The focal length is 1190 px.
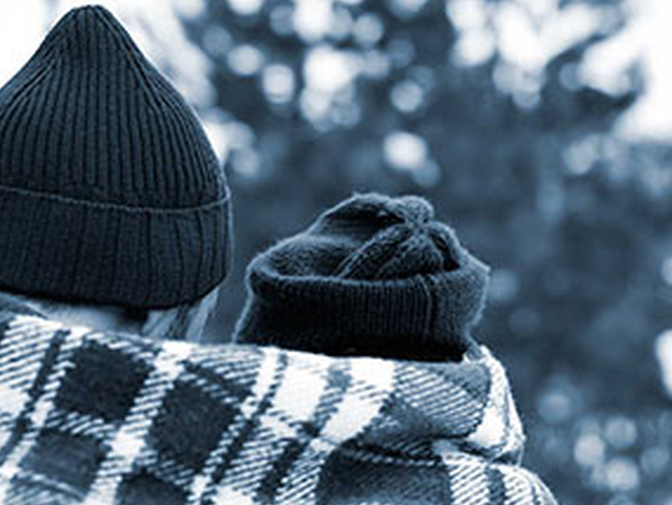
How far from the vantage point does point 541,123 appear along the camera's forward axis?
5.91 metres

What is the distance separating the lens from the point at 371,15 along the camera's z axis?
6.11 metres

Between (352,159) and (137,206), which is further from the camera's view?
(352,159)

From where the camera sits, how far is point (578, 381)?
5978 mm

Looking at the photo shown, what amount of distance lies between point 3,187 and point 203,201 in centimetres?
24

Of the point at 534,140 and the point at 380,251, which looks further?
the point at 534,140

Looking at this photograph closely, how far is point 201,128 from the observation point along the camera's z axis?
58.3 inches

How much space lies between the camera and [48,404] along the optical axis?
114 centimetres

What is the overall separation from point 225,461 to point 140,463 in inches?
3.5

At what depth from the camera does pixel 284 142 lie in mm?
5800

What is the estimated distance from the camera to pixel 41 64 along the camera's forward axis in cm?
144

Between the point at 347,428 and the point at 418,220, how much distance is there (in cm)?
38

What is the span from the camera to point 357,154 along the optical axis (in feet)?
18.5

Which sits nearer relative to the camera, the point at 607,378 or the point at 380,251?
the point at 380,251

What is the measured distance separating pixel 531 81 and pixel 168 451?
17.1ft

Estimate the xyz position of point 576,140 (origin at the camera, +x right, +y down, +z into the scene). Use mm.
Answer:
(1186, -550, 6069)

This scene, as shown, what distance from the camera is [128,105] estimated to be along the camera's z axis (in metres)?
1.41

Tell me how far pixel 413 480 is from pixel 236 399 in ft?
0.71

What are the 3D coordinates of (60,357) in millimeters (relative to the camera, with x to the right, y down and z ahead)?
(-273, 103, 1162)

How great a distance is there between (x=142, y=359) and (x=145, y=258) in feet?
0.73

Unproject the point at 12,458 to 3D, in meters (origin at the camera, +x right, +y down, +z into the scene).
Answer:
(-0.31, 0.20, 1.12)
